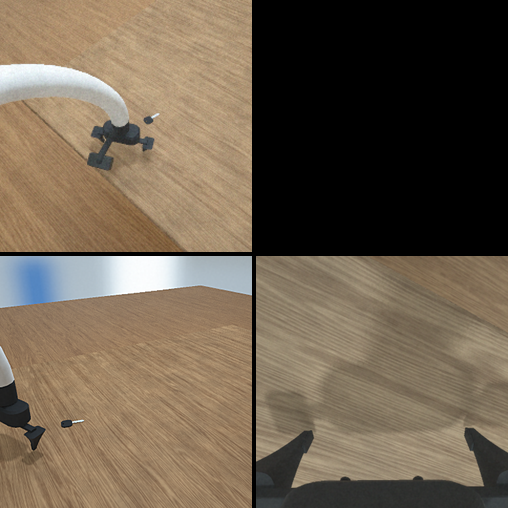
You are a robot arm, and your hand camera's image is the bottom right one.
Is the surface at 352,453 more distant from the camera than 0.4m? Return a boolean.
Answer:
False
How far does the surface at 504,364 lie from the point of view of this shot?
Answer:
0.134m
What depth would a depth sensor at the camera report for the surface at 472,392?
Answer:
0.145m
